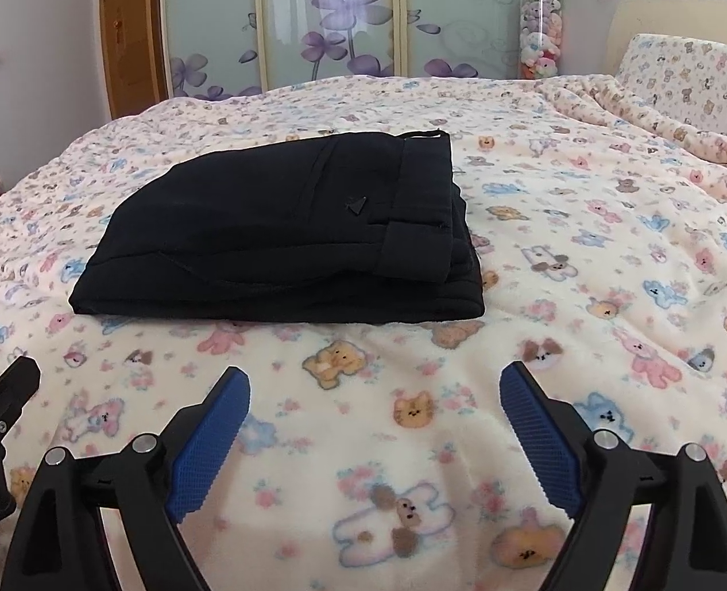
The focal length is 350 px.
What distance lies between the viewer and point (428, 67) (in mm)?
1826

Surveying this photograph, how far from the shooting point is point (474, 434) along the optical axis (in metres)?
0.144

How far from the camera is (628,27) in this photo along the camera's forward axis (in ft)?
2.462

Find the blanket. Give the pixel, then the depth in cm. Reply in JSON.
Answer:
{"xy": [606, 272], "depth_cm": 22.2}

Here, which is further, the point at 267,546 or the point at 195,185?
the point at 195,185

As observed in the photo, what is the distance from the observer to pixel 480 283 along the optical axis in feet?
0.726

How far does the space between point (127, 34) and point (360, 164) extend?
11.329 feet

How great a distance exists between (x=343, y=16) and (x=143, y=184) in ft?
6.293

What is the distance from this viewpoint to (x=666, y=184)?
1.101ft

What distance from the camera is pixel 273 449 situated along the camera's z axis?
14.3 cm

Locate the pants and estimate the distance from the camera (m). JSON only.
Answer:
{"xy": [284, 237], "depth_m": 0.221}

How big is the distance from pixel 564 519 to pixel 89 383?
0.260 meters

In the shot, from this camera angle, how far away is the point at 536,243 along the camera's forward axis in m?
0.259

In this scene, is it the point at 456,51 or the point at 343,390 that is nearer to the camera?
the point at 343,390

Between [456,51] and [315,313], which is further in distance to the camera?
[456,51]

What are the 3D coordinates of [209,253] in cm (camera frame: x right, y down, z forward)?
(-10.5, -2.7, 22.2)

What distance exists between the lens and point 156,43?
1655 millimetres

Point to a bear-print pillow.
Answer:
(709,81)

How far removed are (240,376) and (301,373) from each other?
8.1 cm

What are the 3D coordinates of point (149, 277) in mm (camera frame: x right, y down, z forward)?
(-149, -10, 214)
